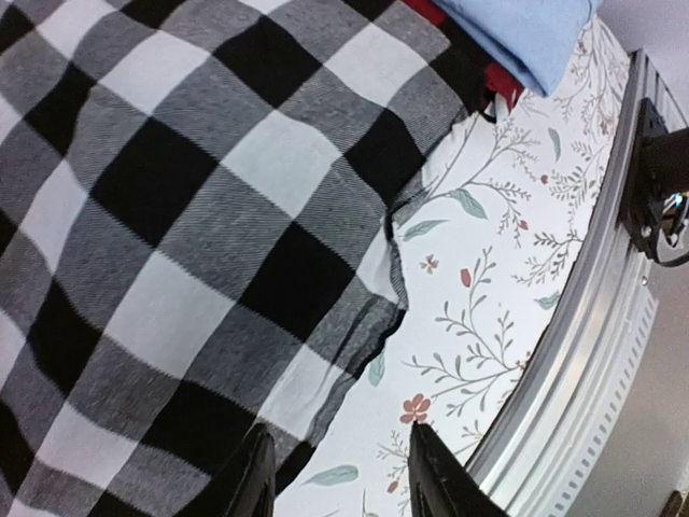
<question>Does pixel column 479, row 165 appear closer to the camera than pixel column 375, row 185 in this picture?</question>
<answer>No.</answer>
